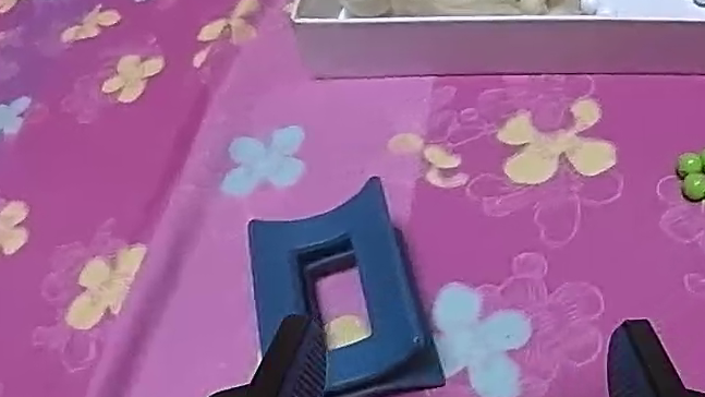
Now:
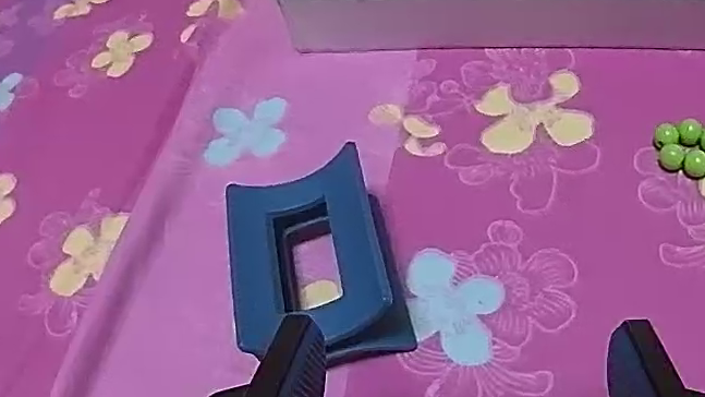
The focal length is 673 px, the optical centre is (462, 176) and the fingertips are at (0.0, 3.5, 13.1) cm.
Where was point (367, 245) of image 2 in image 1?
[395, 283]
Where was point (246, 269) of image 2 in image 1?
[270, 306]
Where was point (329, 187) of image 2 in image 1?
[354, 222]
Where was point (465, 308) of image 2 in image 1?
[492, 342]
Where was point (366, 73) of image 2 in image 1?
[384, 101]
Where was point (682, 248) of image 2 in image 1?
out of view
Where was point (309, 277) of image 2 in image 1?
[334, 312]
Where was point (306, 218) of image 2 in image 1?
[330, 253]
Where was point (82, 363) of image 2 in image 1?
out of view
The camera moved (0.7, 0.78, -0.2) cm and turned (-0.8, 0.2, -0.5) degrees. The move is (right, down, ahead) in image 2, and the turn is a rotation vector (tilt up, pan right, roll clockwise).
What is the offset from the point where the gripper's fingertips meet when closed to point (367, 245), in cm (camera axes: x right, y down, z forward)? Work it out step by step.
In image 1: (395, 283)
Lens distortion: small
With the camera's turn undone = (395, 283) rotated by (0.8, -0.2, 0.5) degrees = (392, 273)
Shift in y = 273 - 245 = 28 px
Pixels from centre = 273 - 176 = 97 px
Depth = (focal length * move down - pixels from centre * move ahead) / shift = (673 * 0.78 - 97 * (-0.2)) / 28 = (524.94 - (-19.4)) / 28 = 544.34 / 28 = 19.4 cm
Right of the camera = (x - centre x) * depth / focal length = (367 - 462) * 19.4 / 673 = -2.7 cm
Down from the camera = (y - centre y) * depth / focal length = (245 - 176) * 19.4 / 673 = 2.0 cm
Offset = (right, down, depth) - fingertips = (-2.7, 2.0, 19.4) - (0.0, 3.5, 13.1) = (-2.7, -1.5, 6.3) cm
Would the fingertips close on that exact spot? no
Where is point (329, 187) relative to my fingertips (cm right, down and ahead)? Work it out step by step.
In image 1: (354, 222)
Lens distortion: small
With the camera's turn undone = (354, 222) rotated by (0.8, -0.2, 0.5) degrees = (351, 212)
Shift in y = 212 - 187 = 25 px
Pixels from centre = 212 - 176 = 36 px
Depth = (focal length * move down - pixels from centre * move ahead) / shift = (673 * 0.78 - 36 * (-0.2)) / 25 = (524.94 - (-7.2)) / 25 = 532.14 / 25 = 21.3 cm
Right of the camera = (x - centre x) * depth / focal length = (329 - 462) * 21.3 / 673 = -4.2 cm
Down from the camera = (y - centre y) * depth / focal length = (187 - 176) * 21.3 / 673 = 0.3 cm
Offset = (right, down, depth) - fingertips = (-4.2, 0.3, 21.3) - (0.0, 3.5, 13.1) = (-4.2, -3.2, 8.2) cm
Would the fingertips close on that exact spot? no
